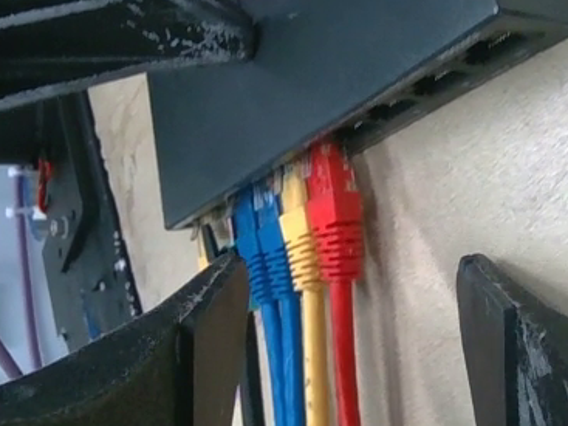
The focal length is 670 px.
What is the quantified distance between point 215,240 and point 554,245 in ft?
0.407

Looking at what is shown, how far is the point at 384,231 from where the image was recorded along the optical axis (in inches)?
6.97

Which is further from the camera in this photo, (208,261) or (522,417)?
(208,261)

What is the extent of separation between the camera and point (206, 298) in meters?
0.116

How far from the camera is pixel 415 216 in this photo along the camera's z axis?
166 millimetres

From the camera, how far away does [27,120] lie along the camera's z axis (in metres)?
0.424

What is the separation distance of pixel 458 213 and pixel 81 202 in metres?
0.277

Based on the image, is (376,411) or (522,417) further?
(376,411)

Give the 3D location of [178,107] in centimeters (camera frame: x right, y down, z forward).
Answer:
(-3.4, -3.5, 22.6)

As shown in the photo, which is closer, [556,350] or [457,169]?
[556,350]

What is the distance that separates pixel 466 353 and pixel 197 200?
0.342 ft

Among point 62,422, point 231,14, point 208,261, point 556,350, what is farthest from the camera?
point 208,261

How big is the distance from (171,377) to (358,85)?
0.079 metres

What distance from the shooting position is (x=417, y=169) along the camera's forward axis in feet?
0.541

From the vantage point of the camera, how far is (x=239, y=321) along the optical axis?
13.8cm

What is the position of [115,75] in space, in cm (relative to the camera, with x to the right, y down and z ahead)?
(-4.5, -3.7, 18.5)

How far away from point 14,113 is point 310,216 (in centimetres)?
29.8

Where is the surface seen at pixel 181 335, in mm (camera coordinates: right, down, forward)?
(-14, 18, 100)

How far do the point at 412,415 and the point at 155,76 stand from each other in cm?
14.6

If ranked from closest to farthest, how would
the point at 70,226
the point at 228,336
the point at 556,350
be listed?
the point at 556,350 → the point at 228,336 → the point at 70,226

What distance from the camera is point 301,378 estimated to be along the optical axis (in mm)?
193

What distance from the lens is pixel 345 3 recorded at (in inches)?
5.82

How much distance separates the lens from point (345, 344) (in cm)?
17.3
